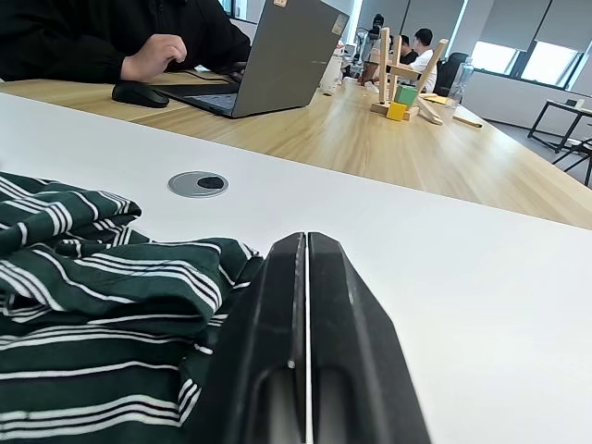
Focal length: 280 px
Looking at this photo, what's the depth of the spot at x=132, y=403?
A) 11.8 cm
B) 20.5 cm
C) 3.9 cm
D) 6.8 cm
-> A
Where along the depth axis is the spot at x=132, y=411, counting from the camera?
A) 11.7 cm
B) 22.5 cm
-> A
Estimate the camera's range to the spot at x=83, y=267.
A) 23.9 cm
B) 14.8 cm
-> B
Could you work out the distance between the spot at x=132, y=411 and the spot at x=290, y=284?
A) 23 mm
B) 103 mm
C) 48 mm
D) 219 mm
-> B
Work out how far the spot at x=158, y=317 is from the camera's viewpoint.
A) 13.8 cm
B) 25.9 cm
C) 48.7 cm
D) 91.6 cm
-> A
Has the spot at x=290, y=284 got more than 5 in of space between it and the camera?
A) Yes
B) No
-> B
